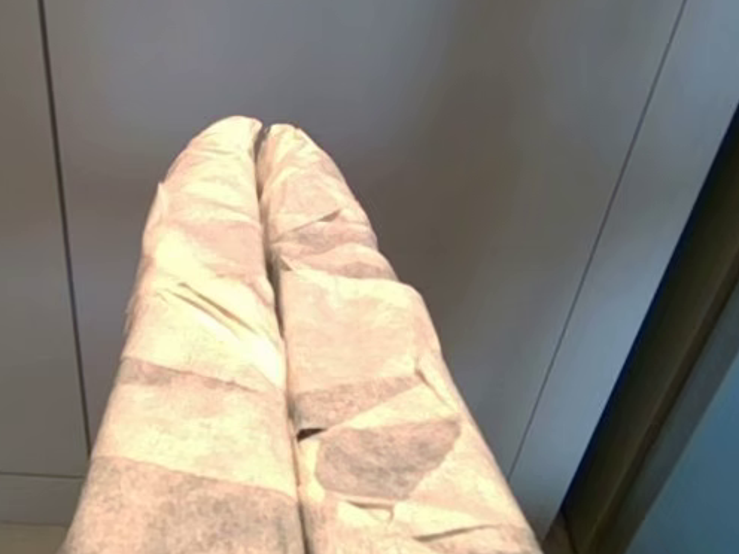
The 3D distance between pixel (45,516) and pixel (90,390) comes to 10.7 inches.
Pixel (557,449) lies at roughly 43.8 inches from the camera.
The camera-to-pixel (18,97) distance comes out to 28.6 inches.
